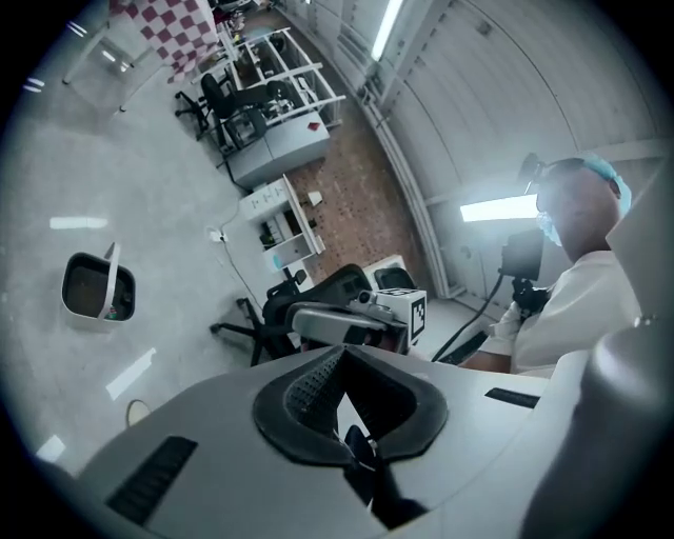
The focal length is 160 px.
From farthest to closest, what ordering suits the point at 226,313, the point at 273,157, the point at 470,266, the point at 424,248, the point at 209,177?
the point at 424,248
the point at 470,266
the point at 273,157
the point at 209,177
the point at 226,313

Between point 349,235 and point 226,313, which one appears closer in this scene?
point 226,313

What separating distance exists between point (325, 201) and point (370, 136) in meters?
1.53

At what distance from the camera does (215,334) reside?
85.7cm

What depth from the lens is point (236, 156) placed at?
5.890 ft

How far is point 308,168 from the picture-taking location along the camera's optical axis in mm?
2483

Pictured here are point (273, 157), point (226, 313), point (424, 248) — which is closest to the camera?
point (226, 313)

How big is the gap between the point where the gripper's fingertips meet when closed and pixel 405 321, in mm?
119

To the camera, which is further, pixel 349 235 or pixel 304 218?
pixel 349 235

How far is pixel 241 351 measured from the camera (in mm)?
1012

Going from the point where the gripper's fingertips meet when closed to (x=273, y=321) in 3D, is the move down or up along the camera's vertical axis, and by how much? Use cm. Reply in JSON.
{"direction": "down", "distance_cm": 27.9}

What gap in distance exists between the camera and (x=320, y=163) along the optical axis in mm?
2479

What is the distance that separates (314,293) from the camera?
88.1cm

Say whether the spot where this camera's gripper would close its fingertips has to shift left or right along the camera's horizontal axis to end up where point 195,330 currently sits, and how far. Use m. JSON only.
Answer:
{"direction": "left", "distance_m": 0.856}

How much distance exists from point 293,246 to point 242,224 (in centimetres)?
80.8

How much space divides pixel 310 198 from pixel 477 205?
7.487ft

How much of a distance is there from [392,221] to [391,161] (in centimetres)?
107.9

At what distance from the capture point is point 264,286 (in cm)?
182.3

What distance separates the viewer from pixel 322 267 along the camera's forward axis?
110.13 inches

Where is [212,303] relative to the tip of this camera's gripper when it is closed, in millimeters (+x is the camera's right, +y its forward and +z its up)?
(-901, 837, -209)

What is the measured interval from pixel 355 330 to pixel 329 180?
2851mm

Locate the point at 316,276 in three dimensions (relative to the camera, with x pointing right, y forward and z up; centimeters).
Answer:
(-37.7, 281.3, -16.6)

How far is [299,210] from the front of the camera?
2081mm

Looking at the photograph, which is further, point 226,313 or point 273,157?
point 273,157

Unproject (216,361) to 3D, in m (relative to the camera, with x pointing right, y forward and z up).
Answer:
(-0.753, 0.759, -0.590)

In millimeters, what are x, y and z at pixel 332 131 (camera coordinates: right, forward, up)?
(-96, 2362, 2473)

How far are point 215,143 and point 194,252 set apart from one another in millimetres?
1928
